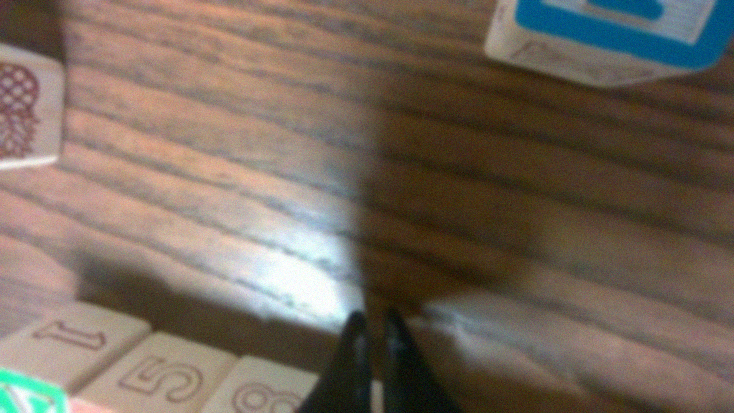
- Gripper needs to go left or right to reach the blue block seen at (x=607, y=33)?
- right
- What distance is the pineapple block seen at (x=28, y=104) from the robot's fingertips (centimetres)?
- ~10.7 cm
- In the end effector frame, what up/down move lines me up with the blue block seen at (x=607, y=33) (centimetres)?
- up 7.1 cm
